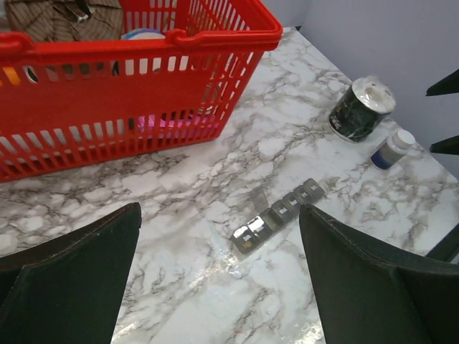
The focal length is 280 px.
* **the small white bottle_width (centimetres):** 4.6
* **length of the small white bottle (centimetres):** 9.2
